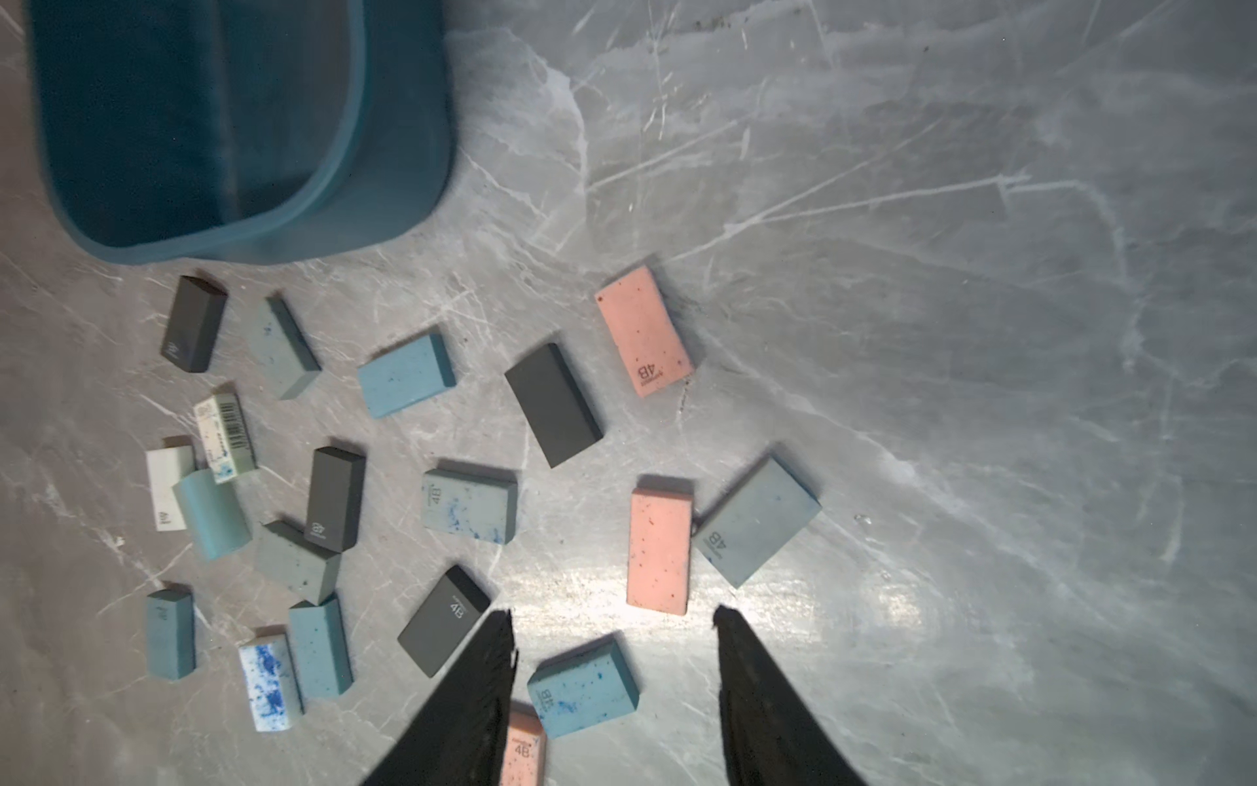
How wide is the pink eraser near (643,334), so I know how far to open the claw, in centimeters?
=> 2.4
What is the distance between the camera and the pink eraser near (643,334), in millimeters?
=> 176
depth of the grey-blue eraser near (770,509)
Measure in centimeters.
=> 16.7
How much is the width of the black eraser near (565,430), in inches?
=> 1.0
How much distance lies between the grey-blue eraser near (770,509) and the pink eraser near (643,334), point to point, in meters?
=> 0.079
